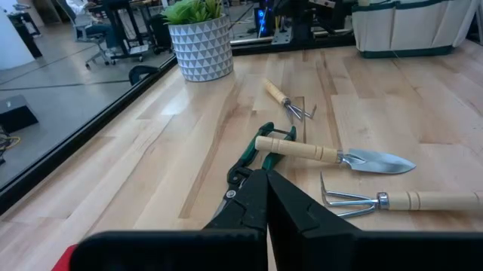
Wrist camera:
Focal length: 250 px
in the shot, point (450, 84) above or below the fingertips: above
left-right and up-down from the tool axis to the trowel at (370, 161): 129 mm to the right / 61 mm down
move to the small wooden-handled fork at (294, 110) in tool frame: 71 mm to the right / 37 mm down / 289 mm forward
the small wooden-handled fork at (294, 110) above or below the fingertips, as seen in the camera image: above
